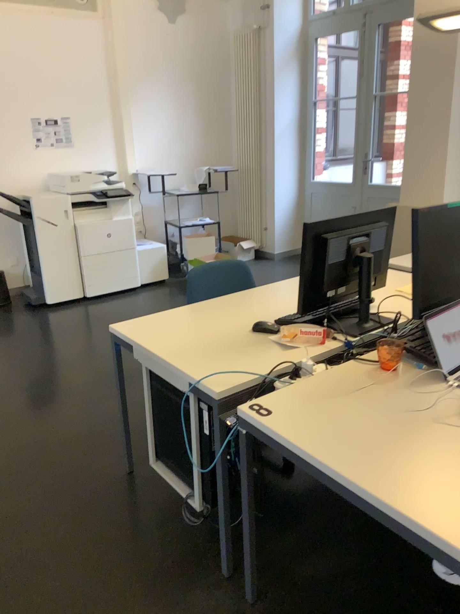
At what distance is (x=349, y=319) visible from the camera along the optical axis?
6.85 ft

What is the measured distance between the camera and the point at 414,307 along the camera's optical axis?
169 centimetres

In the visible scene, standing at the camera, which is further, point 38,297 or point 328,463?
point 38,297

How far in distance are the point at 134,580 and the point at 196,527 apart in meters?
0.32

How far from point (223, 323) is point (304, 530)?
873mm

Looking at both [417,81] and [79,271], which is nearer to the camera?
[417,81]

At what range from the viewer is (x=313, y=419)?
141cm

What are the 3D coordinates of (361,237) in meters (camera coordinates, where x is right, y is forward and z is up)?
(0.53, 2.02, 0.25)

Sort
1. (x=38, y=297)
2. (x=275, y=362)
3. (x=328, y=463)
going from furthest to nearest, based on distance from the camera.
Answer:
1. (x=38, y=297)
2. (x=275, y=362)
3. (x=328, y=463)

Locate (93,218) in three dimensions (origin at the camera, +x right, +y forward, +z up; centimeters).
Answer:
(-129, 486, 78)

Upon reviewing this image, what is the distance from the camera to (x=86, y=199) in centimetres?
483

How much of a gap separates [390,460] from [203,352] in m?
0.83

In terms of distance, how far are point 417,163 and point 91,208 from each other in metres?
2.93

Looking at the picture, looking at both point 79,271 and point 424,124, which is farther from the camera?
point 79,271

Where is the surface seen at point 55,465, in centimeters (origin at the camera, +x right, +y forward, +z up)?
(-83, 243, -79)

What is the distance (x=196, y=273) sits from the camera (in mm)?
2619

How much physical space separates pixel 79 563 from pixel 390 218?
1807mm

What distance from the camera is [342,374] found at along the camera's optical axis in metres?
1.66

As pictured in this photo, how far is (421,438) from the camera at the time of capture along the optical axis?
1294 millimetres

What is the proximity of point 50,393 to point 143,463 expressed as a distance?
1.11m

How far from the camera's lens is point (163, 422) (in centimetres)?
202

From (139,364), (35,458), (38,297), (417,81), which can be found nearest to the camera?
(139,364)

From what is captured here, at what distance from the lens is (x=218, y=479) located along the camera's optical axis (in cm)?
186
